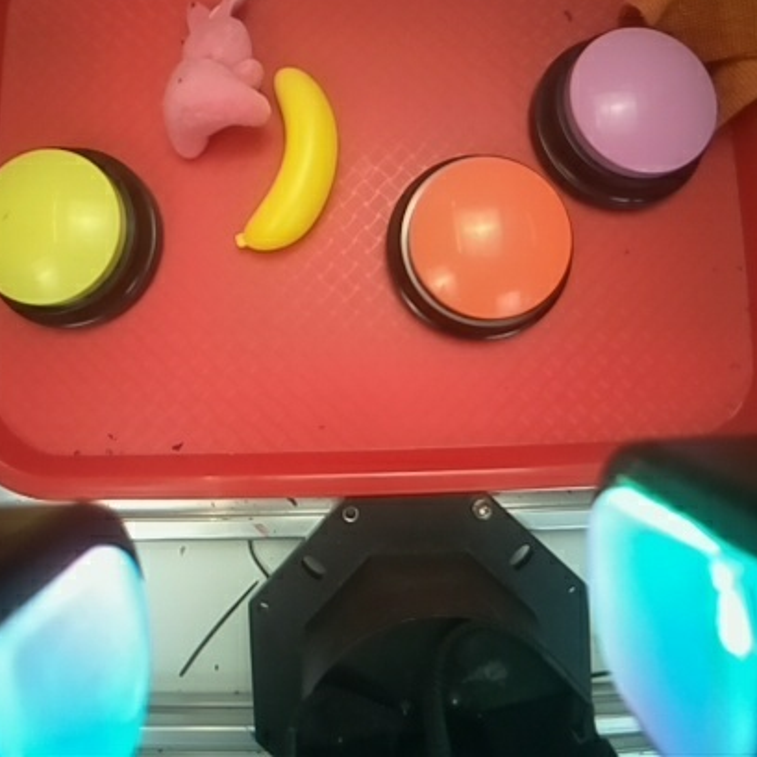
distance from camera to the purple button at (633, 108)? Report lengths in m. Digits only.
0.266
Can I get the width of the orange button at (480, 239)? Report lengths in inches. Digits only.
3.2
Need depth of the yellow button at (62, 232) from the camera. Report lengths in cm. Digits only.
26.2
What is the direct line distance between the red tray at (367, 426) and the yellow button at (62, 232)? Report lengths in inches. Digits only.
6.4
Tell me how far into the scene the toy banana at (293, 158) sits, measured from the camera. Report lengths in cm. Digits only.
28.0
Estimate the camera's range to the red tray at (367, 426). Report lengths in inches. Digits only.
11.4
